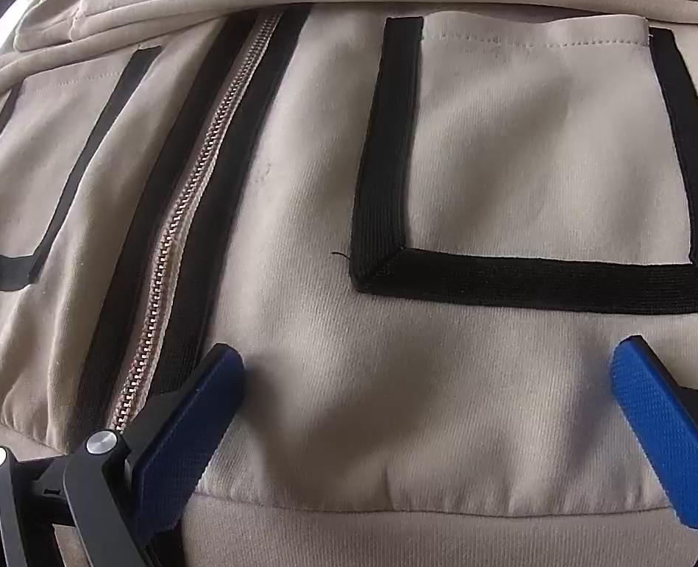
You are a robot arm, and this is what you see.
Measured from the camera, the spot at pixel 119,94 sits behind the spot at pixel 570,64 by 3.8 centimetres.
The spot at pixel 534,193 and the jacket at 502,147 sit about 1.9 centimetres from each other.
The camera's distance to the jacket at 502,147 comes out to 13.0 centimetres.
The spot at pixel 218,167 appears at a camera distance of 14.9 centimetres.
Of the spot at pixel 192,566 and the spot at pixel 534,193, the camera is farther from the spot at pixel 534,193.
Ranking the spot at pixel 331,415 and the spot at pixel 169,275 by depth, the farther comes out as the spot at pixel 169,275.
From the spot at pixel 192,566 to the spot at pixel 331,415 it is 6.0 centimetres.
